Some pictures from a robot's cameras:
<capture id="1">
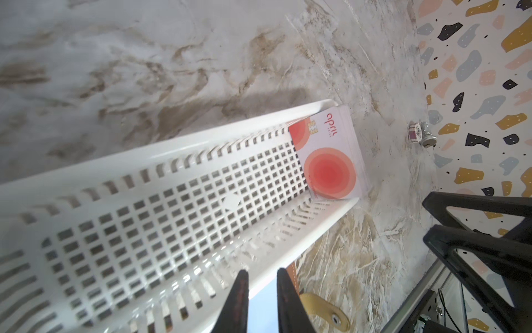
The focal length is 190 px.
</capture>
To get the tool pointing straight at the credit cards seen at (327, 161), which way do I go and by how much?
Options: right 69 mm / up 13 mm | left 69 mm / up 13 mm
right 69 mm / up 13 mm
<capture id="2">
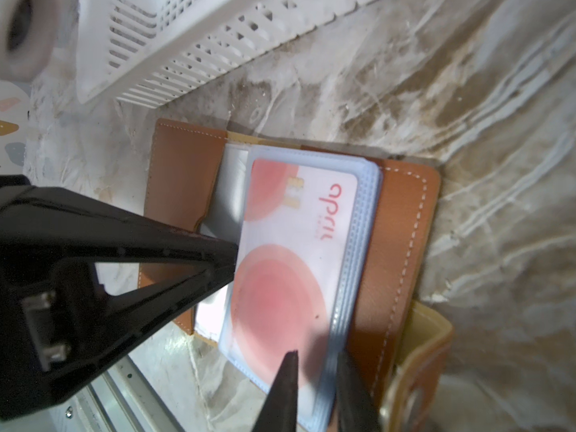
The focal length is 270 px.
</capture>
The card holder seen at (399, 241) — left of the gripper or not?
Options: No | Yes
No
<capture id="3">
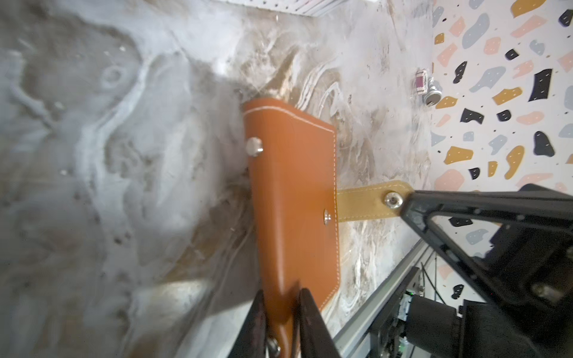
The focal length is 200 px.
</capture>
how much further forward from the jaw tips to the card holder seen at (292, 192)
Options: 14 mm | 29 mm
14 mm
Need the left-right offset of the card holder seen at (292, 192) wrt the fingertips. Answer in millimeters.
Right 5 mm.
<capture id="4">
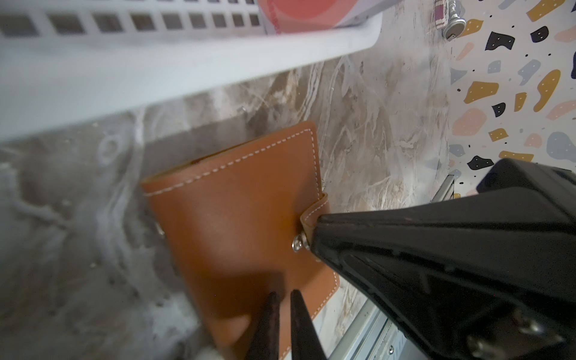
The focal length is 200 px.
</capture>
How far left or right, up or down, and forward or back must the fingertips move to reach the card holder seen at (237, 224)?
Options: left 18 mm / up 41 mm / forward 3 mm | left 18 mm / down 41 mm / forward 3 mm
left 18 mm / up 41 mm / forward 3 mm
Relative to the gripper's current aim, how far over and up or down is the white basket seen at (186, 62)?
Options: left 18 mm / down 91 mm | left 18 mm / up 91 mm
left 18 mm / up 91 mm
